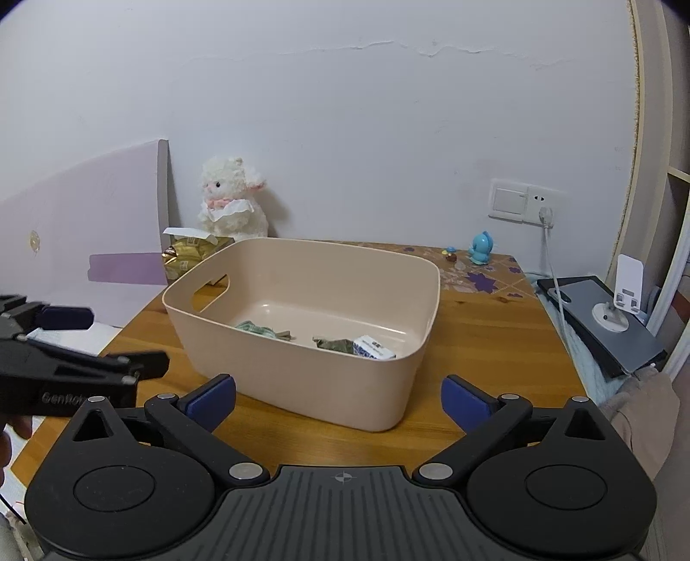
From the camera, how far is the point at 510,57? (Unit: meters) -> 0.457 m
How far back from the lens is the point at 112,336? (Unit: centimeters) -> 84.4 cm
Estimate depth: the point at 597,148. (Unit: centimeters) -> 50.8 cm
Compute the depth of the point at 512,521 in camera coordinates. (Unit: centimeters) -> 4.0 cm
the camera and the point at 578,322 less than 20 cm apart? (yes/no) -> no
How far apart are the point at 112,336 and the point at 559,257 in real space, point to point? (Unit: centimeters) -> 132.4 cm
